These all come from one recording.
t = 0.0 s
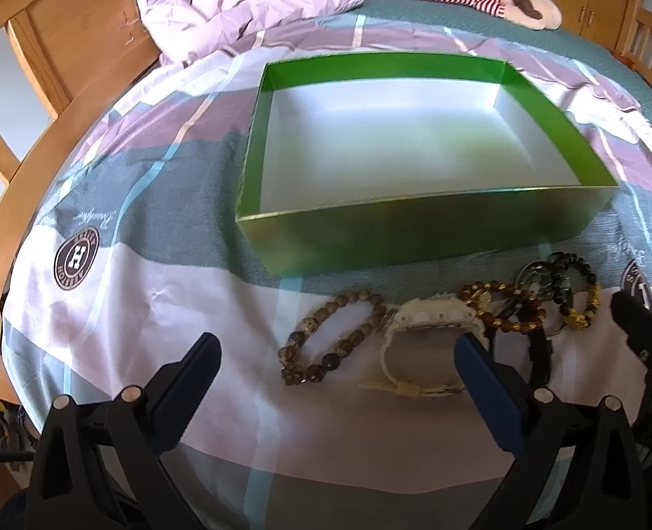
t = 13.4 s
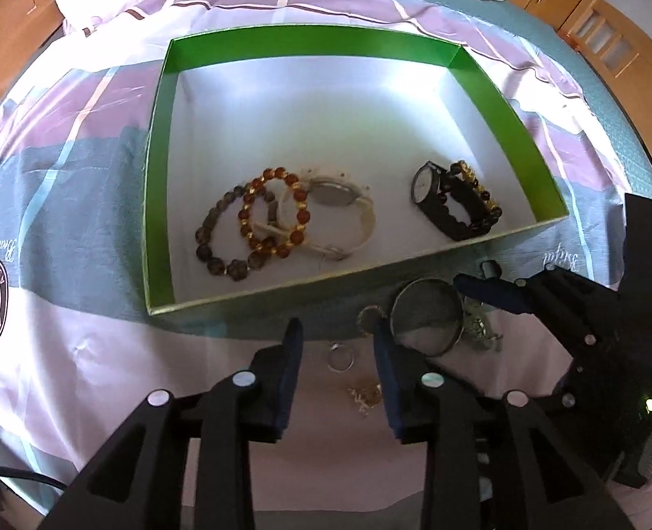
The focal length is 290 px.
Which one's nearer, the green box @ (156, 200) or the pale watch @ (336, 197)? the green box
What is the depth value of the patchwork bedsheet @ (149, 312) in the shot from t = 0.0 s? around 19.7 cm
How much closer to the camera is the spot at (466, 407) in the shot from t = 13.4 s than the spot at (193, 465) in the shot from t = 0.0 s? 7.9 cm
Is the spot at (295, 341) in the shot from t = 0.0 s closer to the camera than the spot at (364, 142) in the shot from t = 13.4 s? yes
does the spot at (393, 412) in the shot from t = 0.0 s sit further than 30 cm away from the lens no
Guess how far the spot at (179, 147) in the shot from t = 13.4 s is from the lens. around 18.2 cm
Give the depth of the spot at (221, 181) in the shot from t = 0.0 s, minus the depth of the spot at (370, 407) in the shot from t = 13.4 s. 7.8 cm
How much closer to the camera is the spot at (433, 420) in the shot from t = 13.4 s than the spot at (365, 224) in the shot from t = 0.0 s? 8.6 cm
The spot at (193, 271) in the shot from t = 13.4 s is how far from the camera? around 17.4 cm
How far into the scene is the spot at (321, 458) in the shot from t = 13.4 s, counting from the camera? around 15.4 cm
